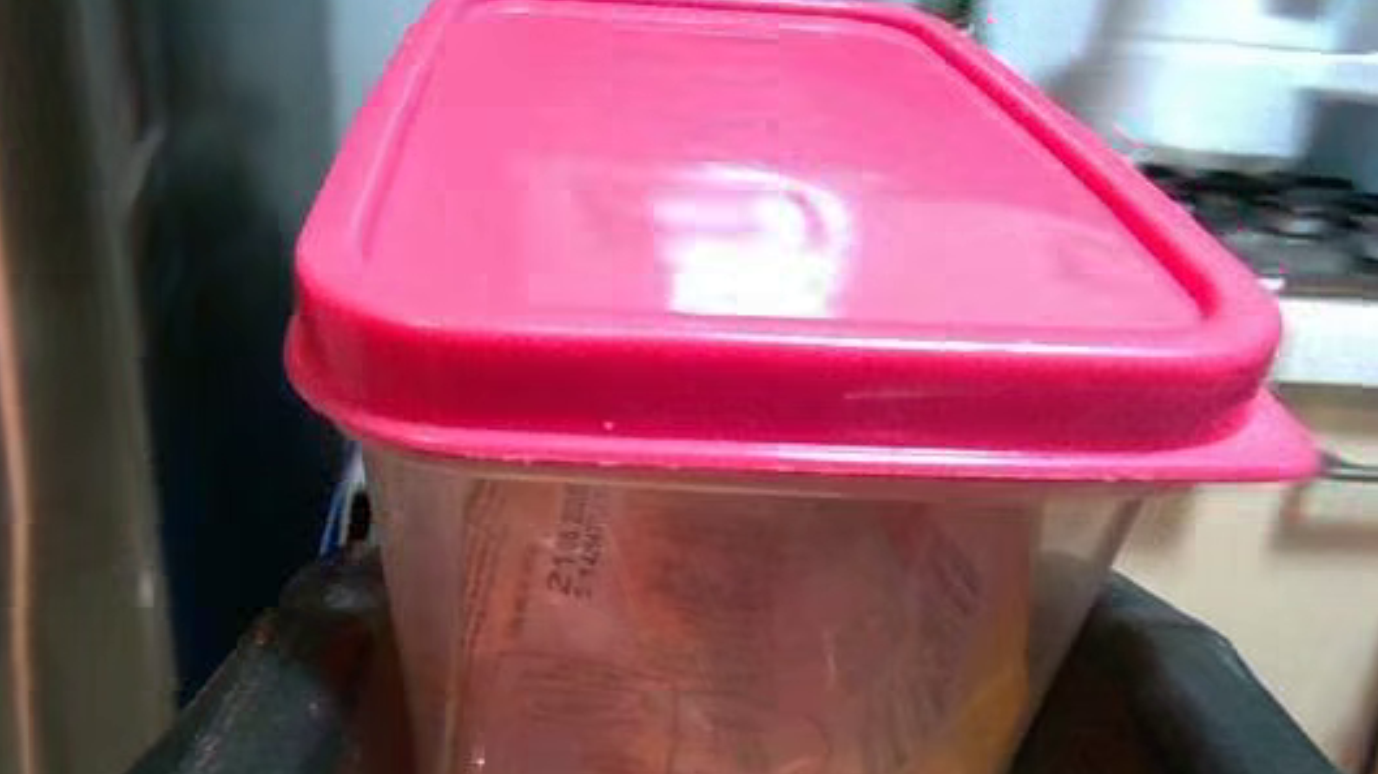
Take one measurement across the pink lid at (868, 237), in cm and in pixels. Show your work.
Real size: about 6.2 cm
Edges: (312, 211), (1231, 255)
Apparent size = sqrt((1231 - 312)^2 + (255 - 211)^2) = 920 px
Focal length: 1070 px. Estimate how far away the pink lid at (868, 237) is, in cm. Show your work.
Distance from the camera = focal length * real size / apparent size = 1070 * 6.2 / 920 = 7.2 cm
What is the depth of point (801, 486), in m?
0.06
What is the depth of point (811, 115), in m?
0.10
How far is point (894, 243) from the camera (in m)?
0.07
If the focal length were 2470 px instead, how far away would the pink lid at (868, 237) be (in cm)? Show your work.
Distance from the camera = focal length * real size / apparent size = 2470 * 6.2 / 920 = 16.6 cm
